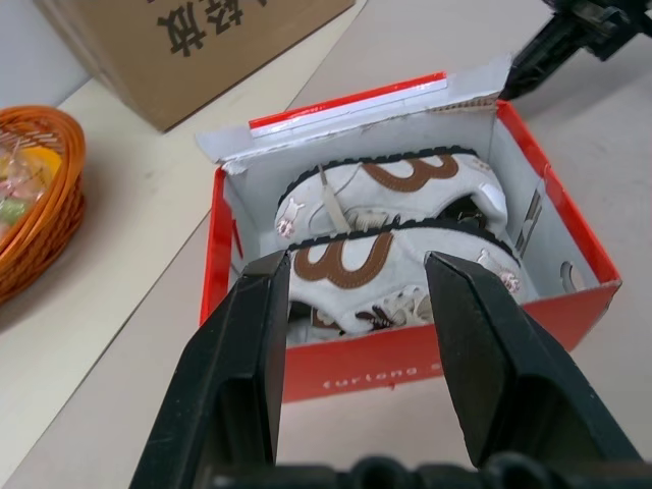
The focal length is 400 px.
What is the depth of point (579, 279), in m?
0.196
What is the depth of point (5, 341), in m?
0.334
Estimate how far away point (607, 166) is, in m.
0.296
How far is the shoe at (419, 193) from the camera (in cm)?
25.0
